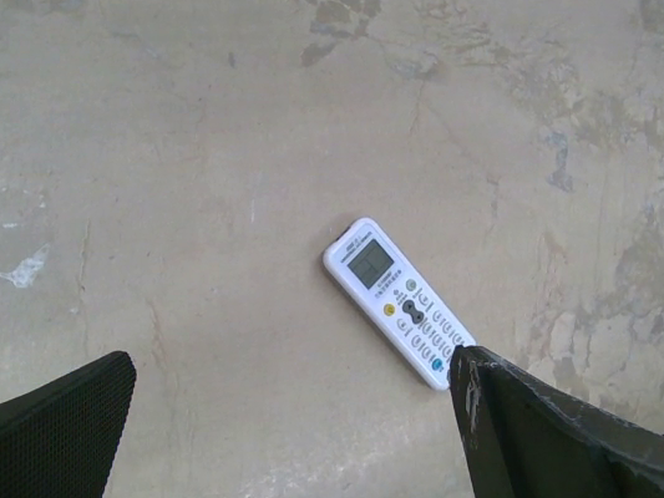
fingers to the remote control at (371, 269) forward along the tool axis (centimeters) = 16.1
left/right shift for the remote control (centimeters; count right as positive) = 3.9
